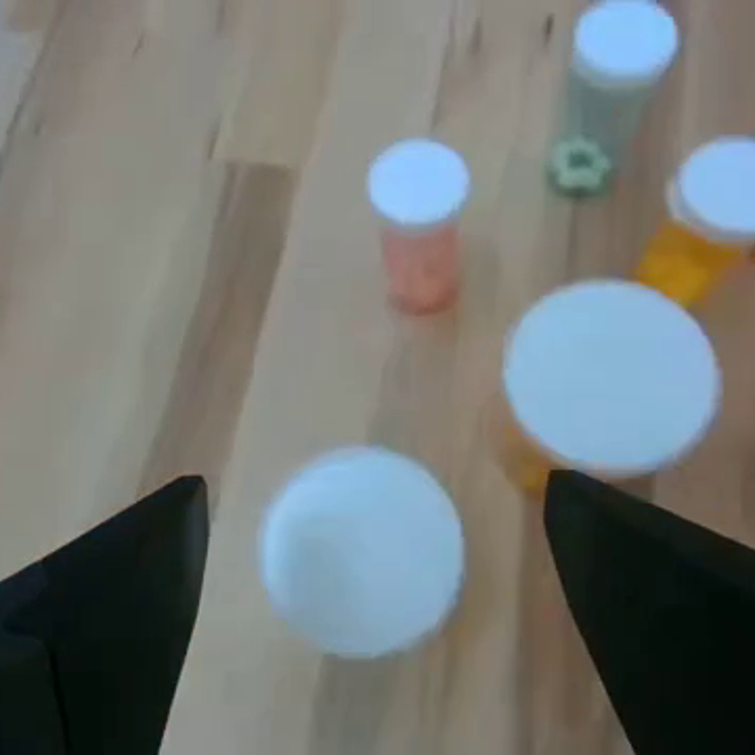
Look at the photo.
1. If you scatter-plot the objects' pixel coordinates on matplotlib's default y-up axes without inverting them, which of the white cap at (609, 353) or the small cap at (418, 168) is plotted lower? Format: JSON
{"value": "the small cap"}
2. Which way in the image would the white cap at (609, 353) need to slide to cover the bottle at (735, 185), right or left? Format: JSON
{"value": "right"}
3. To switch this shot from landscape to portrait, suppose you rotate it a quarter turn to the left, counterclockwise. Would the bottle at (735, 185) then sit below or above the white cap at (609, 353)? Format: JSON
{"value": "above"}
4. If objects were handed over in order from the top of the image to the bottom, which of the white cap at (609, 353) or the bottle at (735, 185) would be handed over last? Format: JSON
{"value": "the white cap"}
